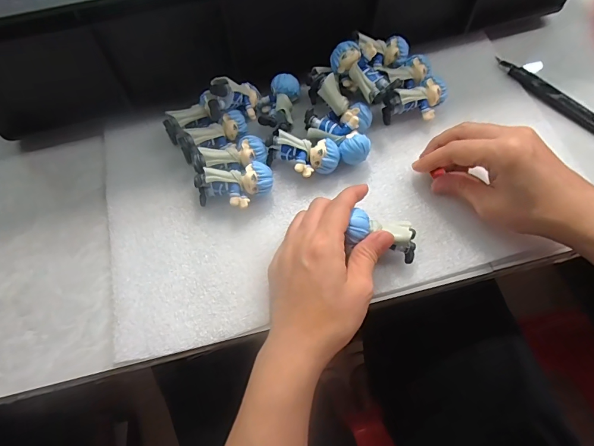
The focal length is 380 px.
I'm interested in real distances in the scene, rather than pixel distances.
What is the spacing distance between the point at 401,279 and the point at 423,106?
0.536ft

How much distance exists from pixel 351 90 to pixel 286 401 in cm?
26.7

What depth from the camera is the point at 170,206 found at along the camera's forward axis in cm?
32.5

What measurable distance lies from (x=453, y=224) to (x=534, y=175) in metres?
0.073

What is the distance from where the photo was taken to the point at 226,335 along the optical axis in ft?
0.919

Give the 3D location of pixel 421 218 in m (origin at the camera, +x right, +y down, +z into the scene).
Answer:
(0.104, -0.004, 0.320)

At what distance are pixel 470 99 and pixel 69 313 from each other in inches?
15.80

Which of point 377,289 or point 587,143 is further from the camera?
point 587,143

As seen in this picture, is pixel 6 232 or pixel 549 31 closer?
pixel 6 232

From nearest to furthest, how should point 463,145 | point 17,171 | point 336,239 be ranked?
point 336,239 < point 463,145 < point 17,171

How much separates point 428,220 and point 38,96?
1.154 ft

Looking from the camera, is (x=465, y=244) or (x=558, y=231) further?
(x=465, y=244)

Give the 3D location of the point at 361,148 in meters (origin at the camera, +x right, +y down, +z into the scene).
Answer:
(0.054, -0.062, 0.320)

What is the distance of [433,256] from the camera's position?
0.304 metres

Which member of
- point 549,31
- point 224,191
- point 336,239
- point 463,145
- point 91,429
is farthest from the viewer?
point 91,429

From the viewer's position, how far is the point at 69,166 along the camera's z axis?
1.134 feet

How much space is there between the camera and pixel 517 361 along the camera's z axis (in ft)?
1.377

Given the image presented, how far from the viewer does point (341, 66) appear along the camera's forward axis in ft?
1.106

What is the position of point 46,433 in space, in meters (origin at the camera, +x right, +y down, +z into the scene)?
(-0.411, 0.345, 0.619)

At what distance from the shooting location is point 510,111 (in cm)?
36.6

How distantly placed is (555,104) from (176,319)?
39.2 centimetres

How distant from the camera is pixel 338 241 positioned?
0.256m

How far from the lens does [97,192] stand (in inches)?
13.12
